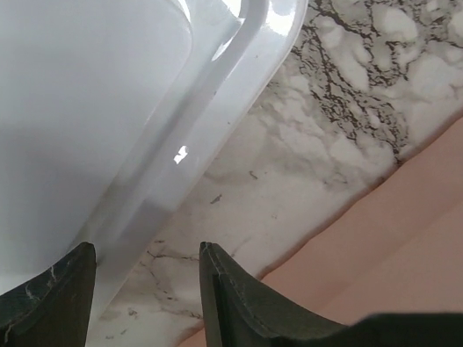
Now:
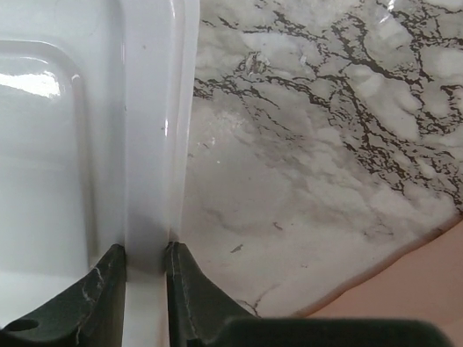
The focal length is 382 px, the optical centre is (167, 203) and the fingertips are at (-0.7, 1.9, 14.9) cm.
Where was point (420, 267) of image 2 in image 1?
[371, 209]
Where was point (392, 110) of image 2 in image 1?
[349, 61]
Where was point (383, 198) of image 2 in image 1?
[340, 147]
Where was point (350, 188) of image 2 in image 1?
[314, 136]
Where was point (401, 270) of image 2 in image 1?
[355, 214]
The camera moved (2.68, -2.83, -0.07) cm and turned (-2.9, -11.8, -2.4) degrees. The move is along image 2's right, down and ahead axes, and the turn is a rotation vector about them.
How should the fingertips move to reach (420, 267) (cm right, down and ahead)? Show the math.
Same point in image 1: (371, 209)
Lens distortion: small
With the camera's turn undone = (371, 209) rotated by (2.9, 11.8, 2.4) degrees = (486, 201)
Shift in x = 486 - 420 = 66 px
Pixels from centre = 486 - 167 = 319 px
Depth = (focal length × move right - pixels from centre × move ahead) / shift = (382 × 2.68 - 319 × (-0.07)) / 66 = (1023.76 - (-22.33)) / 66 = 1046.09 / 66 = 15.8 cm
Right of the camera = (x - centre x) × depth / focal length = (420 - 167) × 15.8 / 382 = 10.5 cm
Down from the camera = (y - centre y) × depth / focal length = (267 - 203) × 15.8 / 382 = 2.6 cm
Offset = (right, down, depth) - fingertips = (10.5, 2.6, 15.8) - (-0.7, 1.9, 14.9) = (11.2, 0.7, 0.9) cm
Between the fingers? no
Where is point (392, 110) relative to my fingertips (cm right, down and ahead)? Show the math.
Same point in image 1: (349, 61)
Lens distortion: small
With the camera's turn undone = (349, 61) rotated by (2.9, 11.8, 2.4) degrees = (471, 28)
Shift in y = 28 - 110 = -82 px
Pixels from centre = 28 - 203 = -175 px
Depth = (focal length × move down - pixels from centre × move ahead) / shift = (382 × (-2.83) - (-175) × (-0.07)) / (-82) = (-1081.06 - 12.25) / (-82) = -1093.31 / (-82) = 13.3 cm
Right of the camera = (x - centre x) × depth / focal length = (392 - 167) × 13.3 / 382 = 7.8 cm
Down from the camera = (y - centre y) × depth / focal length = (110 - 203) × 13.3 / 382 = -3.2 cm
Offset = (right, down, depth) - fingertips = (7.8, -3.2, 13.3) - (-0.7, 1.9, 14.9) = (8.5, -5.1, -1.6) cm
Between the fingers? no
